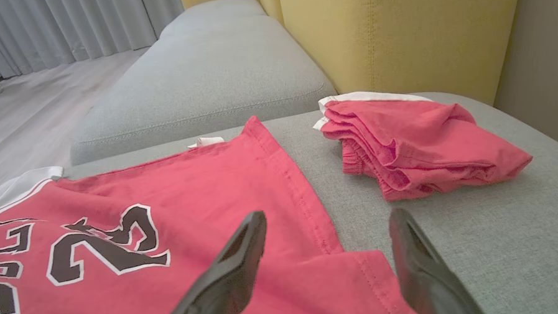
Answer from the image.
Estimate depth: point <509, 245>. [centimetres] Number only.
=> 18.9
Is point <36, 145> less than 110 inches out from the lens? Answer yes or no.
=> Yes
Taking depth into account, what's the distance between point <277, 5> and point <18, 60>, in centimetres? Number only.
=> 332.9
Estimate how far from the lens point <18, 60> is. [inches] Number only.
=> 140.7
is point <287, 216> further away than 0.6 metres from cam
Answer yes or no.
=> No
